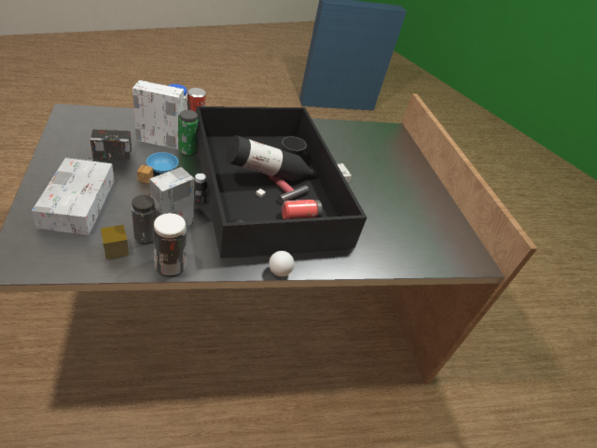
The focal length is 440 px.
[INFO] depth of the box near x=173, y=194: 1.1 meters
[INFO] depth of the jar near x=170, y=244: 1.0 meters
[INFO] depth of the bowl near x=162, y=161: 1.4 meters
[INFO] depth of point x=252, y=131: 1.6 meters
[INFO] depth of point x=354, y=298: 2.0 meters
